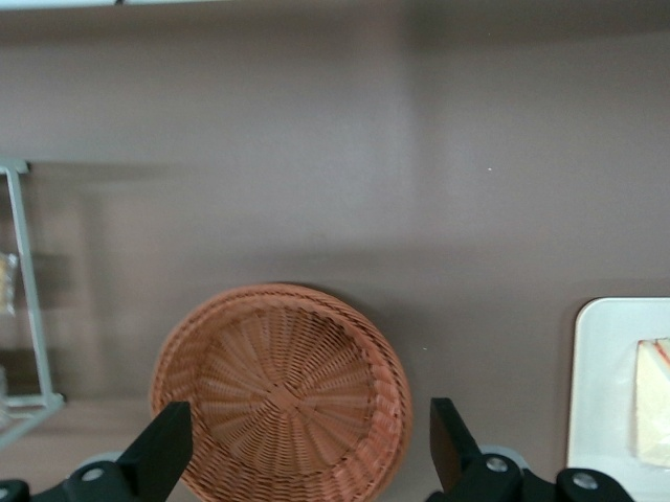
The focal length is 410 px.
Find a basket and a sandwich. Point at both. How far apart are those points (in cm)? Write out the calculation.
Basket: at (281, 391), depth ≈ 49.7 cm
Sandwich: at (653, 403), depth ≈ 48.0 cm
Difference across the image ≈ 44.5 cm
Depth difference = 49.7 − 48.0 = 1.7 cm
Straight-line distance = √(difference across the image² + depth difference²) = √(44.5² + 1.7²) = 44.5 cm
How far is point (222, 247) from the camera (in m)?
0.50
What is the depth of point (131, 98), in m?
0.48
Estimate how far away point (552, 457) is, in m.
0.50
